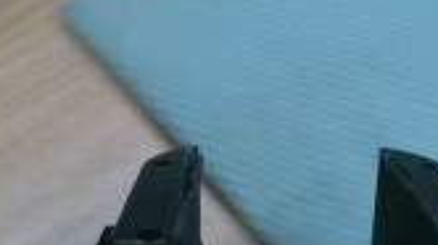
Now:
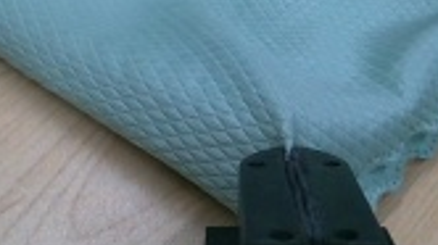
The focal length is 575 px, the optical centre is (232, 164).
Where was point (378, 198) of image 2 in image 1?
out of view
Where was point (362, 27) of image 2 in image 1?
out of view
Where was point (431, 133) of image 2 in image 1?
out of view
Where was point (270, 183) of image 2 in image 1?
on the gripper
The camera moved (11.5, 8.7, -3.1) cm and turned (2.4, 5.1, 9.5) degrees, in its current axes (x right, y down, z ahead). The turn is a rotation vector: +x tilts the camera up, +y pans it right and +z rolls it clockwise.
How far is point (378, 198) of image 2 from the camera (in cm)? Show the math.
Same point in image 1: out of view, so can't triangulate
Depth by eye ≈ 11.7 cm
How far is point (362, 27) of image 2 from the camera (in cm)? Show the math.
Same point in image 1: out of view, so can't triangulate
Depth by eye ≈ 14.6 cm
